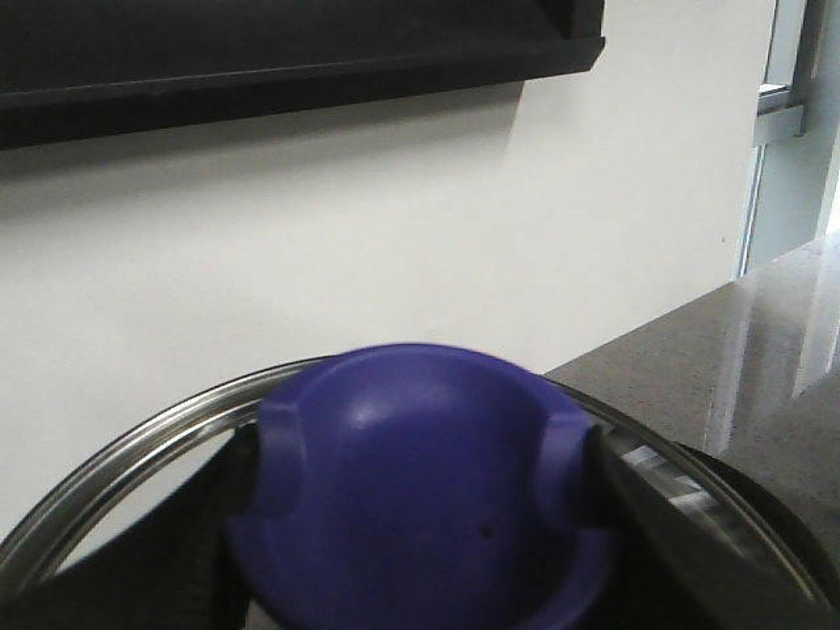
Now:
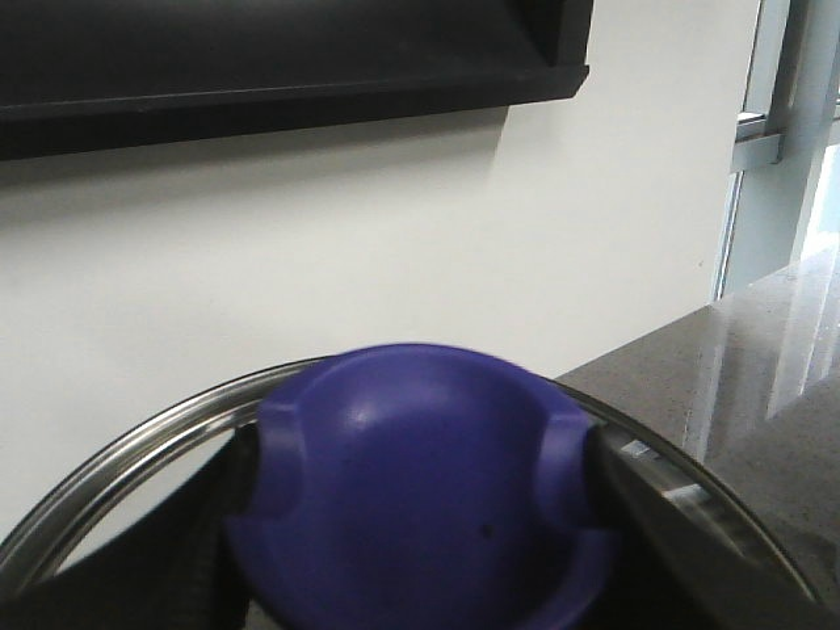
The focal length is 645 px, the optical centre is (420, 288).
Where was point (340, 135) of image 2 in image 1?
[353, 116]
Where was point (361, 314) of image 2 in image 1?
[379, 297]
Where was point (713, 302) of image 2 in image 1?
[736, 278]
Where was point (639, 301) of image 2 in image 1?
[661, 278]
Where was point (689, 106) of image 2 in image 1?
[710, 78]
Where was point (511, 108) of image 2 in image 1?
[526, 83]
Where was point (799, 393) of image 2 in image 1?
[827, 368]
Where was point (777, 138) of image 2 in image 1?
[801, 109]
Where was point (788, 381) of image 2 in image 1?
[815, 357]
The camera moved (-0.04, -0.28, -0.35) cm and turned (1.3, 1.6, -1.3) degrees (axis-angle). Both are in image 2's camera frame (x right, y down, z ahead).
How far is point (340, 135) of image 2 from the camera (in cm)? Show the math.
Same point in image 1: (353, 116)
Lens distortion: small
Corrected for the turn = (353, 116) rotated by (-1.3, -1.6, 1.3) degrees = (339, 129)
Parallax in y = 129 - 135 = -6 px, too small to triangulate
Depth by eye ≈ 42.7 cm
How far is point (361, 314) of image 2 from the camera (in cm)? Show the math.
Same point in image 1: (379, 297)
Lens distortion: small
Corrected for the turn = (379, 297) rotated by (-1.3, -1.6, 1.3) degrees = (360, 311)
Parallax in y = 311 - 314 = -3 px, too small to triangulate
Depth by eye ≈ 48.9 cm
